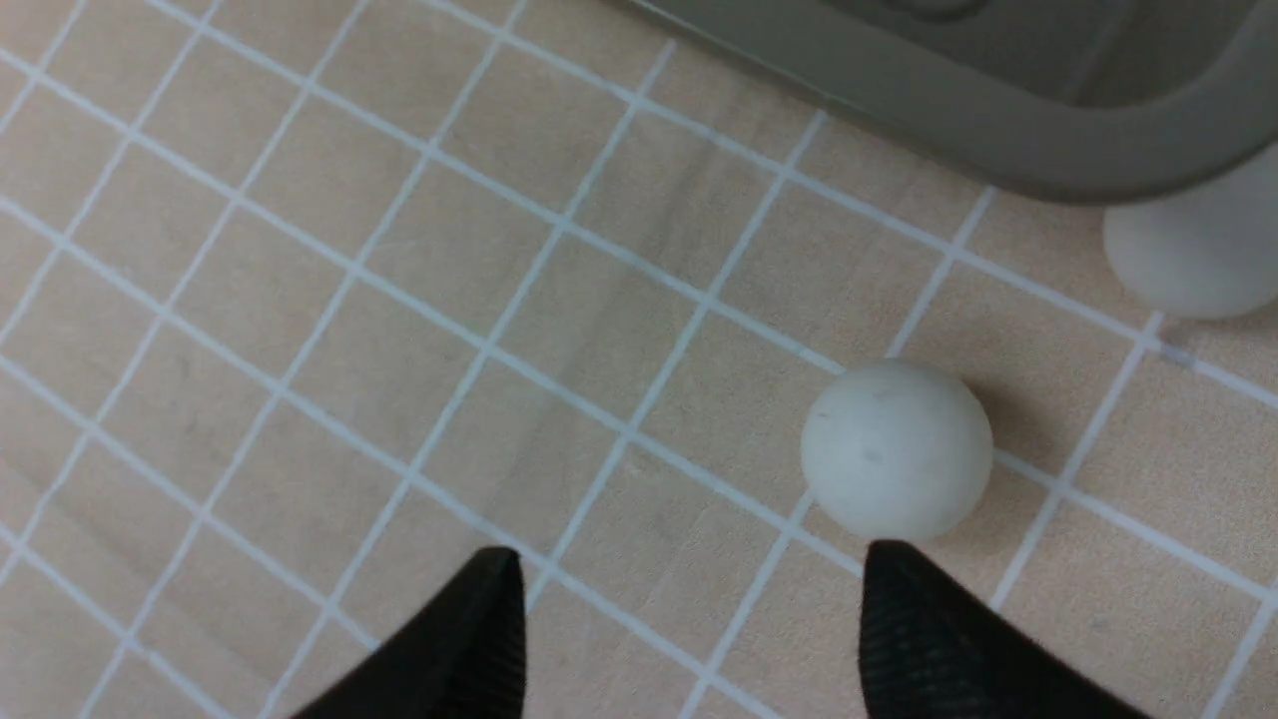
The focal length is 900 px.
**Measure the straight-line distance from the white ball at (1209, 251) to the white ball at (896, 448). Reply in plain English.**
The distance from the white ball at (1209, 251) to the white ball at (896, 448) is 74 mm.

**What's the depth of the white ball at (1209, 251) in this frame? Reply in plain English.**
Measured from the camera, the white ball at (1209, 251) is 183 mm away.

